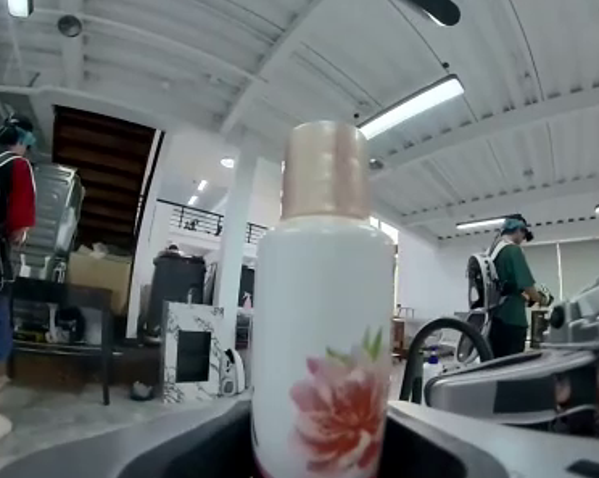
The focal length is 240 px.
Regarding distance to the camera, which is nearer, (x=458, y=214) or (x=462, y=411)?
(x=462, y=411)

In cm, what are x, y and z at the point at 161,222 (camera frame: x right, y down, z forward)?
(-207.6, -29.4, 348.1)

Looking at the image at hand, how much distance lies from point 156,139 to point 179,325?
2.54m

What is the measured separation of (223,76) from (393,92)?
1.66m

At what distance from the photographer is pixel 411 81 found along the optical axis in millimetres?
2032

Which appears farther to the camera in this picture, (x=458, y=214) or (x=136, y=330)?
(x=458, y=214)

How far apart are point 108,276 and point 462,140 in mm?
3840

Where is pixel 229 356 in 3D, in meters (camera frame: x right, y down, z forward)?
(-0.677, 1.089, 2.075)

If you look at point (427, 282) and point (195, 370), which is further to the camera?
point (427, 282)

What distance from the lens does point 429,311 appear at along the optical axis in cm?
492.8

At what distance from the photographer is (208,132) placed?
271.1 centimetres

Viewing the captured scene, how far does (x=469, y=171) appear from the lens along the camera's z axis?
3.12 metres

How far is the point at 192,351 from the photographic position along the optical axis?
1789 millimetres

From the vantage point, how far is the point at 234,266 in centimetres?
260.6

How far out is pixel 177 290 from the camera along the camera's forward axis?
2.51m

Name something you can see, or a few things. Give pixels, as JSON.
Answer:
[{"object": "bottle", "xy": [318, 356]}]

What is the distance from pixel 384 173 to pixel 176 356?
10.463 feet

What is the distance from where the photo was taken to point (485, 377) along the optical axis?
0.343ft
